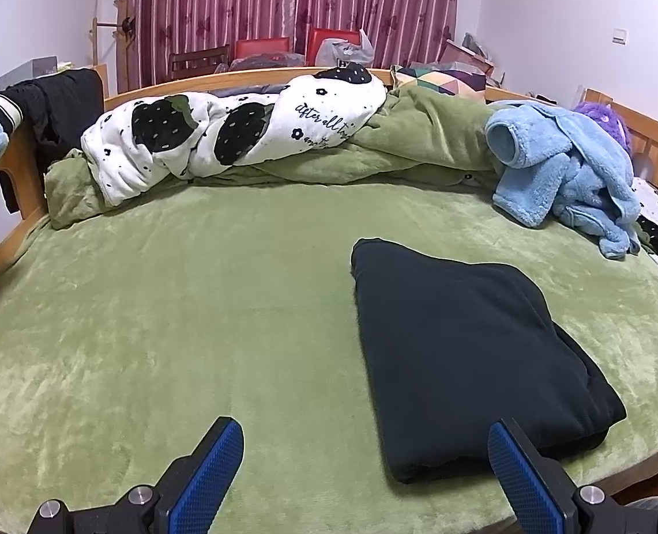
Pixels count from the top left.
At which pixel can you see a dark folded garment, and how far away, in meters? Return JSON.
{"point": [463, 347], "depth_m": 0.32}
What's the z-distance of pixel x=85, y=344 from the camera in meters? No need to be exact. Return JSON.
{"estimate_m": 0.40}
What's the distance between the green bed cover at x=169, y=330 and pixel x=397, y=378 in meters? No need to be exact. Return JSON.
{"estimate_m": 0.30}
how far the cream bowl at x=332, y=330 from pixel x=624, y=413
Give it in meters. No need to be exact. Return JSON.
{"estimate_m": null}
